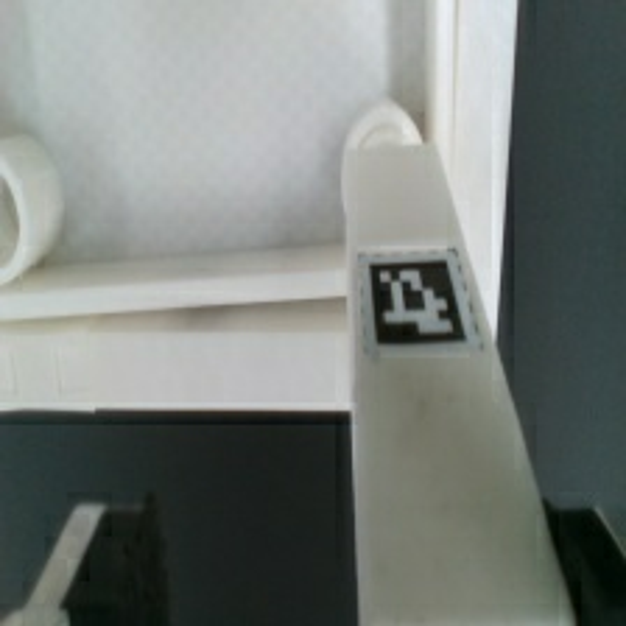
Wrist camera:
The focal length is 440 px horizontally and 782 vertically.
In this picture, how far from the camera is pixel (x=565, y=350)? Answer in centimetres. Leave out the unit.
21

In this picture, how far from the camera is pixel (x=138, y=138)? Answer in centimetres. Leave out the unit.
20

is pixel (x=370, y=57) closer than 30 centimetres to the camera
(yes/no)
Yes.

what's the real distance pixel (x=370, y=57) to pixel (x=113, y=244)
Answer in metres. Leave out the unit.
0.13

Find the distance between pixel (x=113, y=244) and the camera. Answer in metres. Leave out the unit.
0.21

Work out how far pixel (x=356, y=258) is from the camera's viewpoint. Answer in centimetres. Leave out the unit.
12

